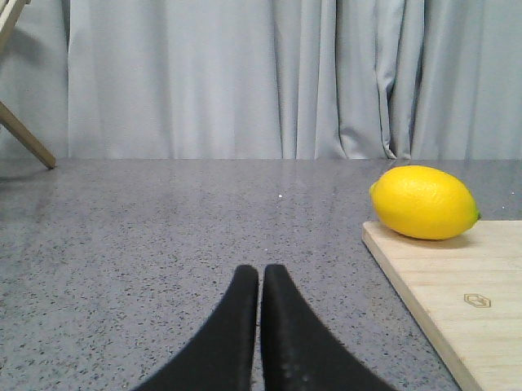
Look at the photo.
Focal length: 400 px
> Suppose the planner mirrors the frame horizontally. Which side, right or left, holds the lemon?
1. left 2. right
1
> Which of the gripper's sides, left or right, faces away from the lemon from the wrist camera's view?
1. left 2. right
1
